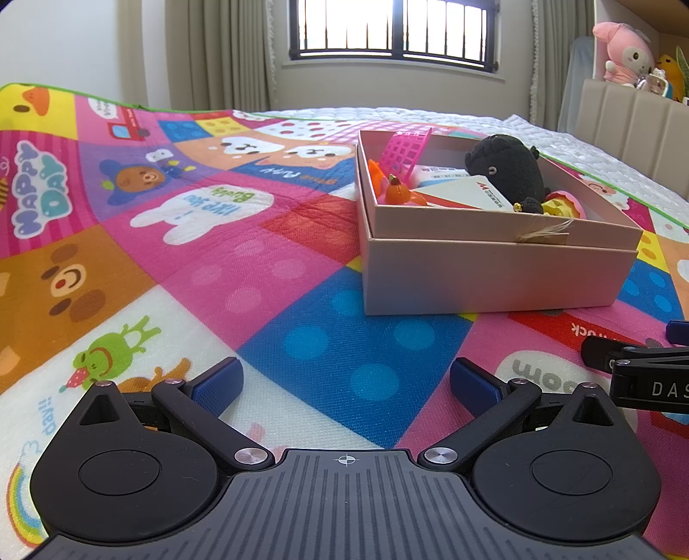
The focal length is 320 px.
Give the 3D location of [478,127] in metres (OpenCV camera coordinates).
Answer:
(0.403, -0.478, 0.837)

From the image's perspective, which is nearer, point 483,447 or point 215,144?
point 483,447

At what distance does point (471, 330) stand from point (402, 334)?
0.135 ft

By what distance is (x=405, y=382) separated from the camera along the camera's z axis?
0.14 metres

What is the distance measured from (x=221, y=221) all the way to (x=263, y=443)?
0.720ft

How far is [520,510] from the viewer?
0.127 feet

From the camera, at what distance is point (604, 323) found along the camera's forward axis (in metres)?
0.17

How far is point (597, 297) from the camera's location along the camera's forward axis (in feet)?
0.57

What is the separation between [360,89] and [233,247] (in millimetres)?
1919

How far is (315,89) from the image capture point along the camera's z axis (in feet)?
5.68

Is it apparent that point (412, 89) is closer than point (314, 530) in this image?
No

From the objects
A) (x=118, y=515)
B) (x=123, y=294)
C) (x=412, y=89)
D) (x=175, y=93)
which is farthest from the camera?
(x=412, y=89)

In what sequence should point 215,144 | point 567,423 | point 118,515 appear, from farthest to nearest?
1. point 215,144
2. point 567,423
3. point 118,515

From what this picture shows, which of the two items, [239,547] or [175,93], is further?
[175,93]

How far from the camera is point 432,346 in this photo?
6.45 inches

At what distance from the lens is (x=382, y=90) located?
5.730 ft

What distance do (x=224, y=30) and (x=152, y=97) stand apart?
738 mm

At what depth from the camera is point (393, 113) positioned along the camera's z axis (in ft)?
3.13

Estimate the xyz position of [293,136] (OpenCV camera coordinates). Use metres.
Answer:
(-0.104, -0.292, 0.585)

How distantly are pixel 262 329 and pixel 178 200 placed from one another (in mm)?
256

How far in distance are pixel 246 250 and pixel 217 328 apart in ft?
0.28

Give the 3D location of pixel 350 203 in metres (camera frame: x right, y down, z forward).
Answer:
(0.005, -0.078, 0.305)

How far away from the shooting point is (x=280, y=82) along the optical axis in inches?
66.29
